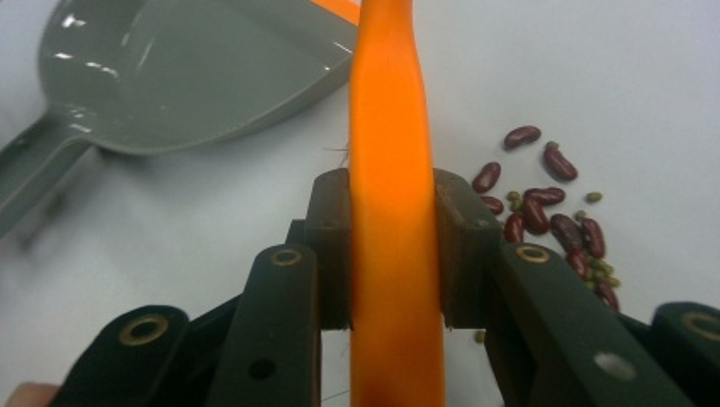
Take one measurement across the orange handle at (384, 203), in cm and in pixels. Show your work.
Real span ≈ 2.0 cm
Endpoints: (352, 203), (433, 203)
Span in pixels = 433 - 352 = 81 px
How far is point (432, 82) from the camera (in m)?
0.191
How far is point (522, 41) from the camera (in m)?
0.190
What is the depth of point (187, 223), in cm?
18.8
